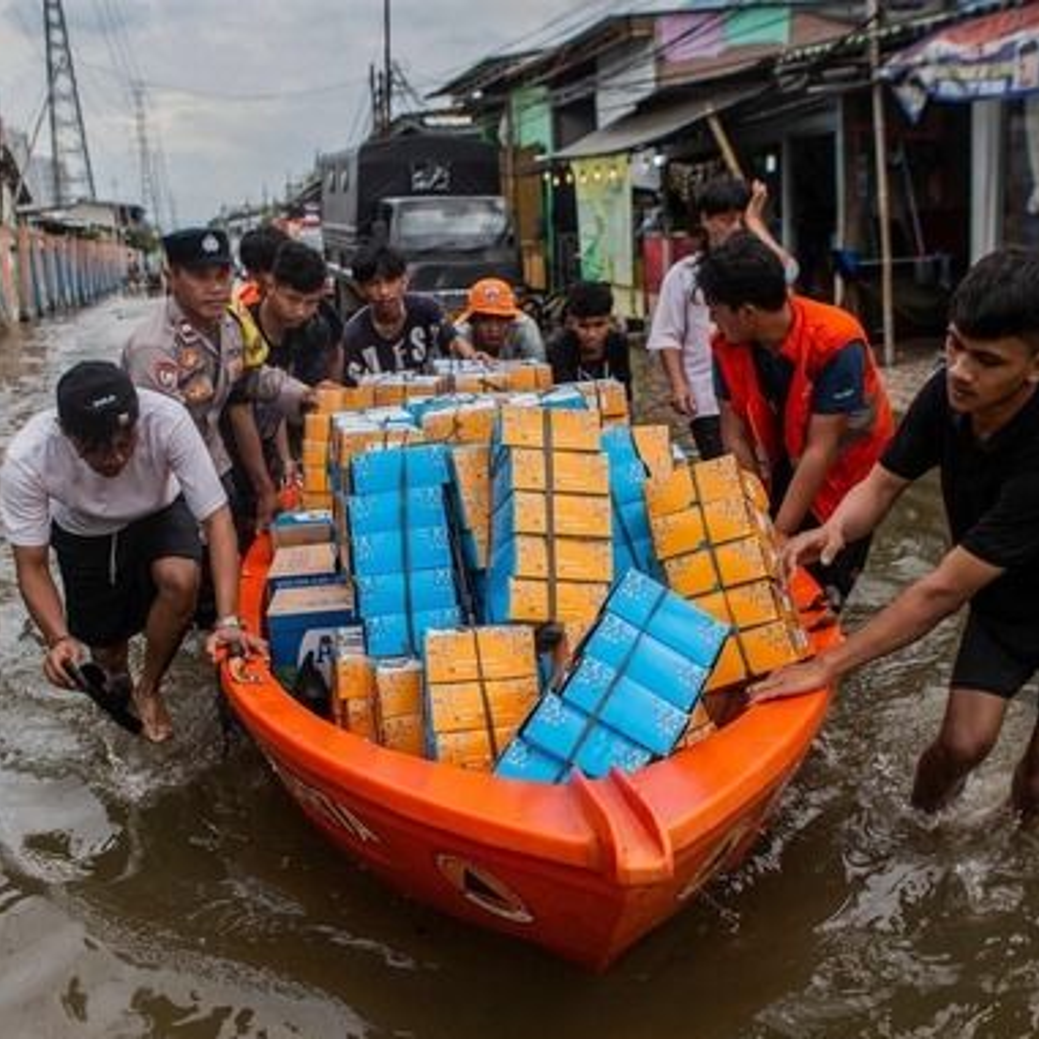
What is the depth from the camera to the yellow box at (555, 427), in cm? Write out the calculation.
Edges: (499, 424), (600, 432)
True span parallel to the image plane: about 30.5 cm
Apparent span = sqrt((600 - 499)^2 + (432 - 424)^2) = 101 px
Focal length: about 1140 px
Distance = focal length * true span / apparent span = 1140 * 30.5 / 101 = 344.3 cm
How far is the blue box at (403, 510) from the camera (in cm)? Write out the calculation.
Edges: (346, 516), (447, 505)
True span parallel to the image plane: about 30.9 cm
Apparent span = sqrt((447 - 346)^2 + (516 - 505)^2) = 102 px
Distance = focal length * true span / apparent span = 1140 * 30.9 / 102 = 345.4 cm
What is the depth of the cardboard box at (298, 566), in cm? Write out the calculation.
Edges: (269, 569), (338, 560)
True span parallel to the image plane: about 23.8 cm
Apparent span = sqrt((338 - 269)^2 + (569 - 560)^2) = 70 px
Distance = focal length * true span / apparent span = 1140 * 23.8 / 70 = 387.6 cm
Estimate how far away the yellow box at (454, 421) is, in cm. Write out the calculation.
Edges: (421, 420), (495, 420)
True span parallel to the image plane: about 26.3 cm
Apparent span = 495 - 421 = 74 px
Distance = focal length * true span / apparent span = 1140 * 26.3 / 74 = 405.2 cm
